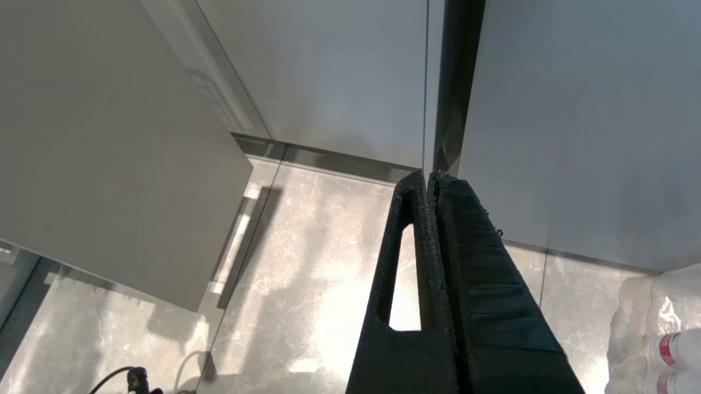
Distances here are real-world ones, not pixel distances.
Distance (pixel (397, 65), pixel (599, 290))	22.1 inches.
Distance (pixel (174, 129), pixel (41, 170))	8.3 inches.
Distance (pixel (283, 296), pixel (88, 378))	15.6 inches.
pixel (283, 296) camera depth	35.5 inches.
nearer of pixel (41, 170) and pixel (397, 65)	Pixel (41, 170).
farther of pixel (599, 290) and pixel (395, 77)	Pixel (599, 290).
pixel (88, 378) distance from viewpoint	36.0 inches.
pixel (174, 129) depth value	27.3 inches.
